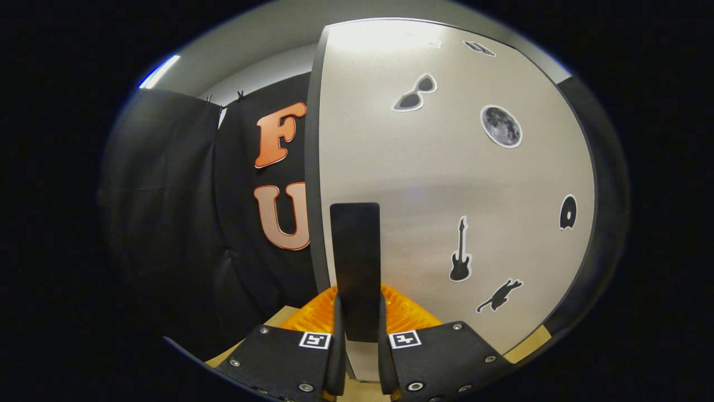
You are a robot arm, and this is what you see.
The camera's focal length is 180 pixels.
| estimated depth of the point at column 455, row 220 | 11.3 centimetres |
| the point at column 392, row 87 depth estimate | 11.5 centimetres |
| the point at column 490, row 172 depth from viewpoint | 10.3 centimetres |
| the point at column 254, row 312 distance to camera | 57.4 centimetres |
| the point at column 235, row 307 compared to the point at column 493, row 106, nearer | the point at column 493, row 106 |
| the point at column 265, row 300 camera depth | 58.3 centimetres |
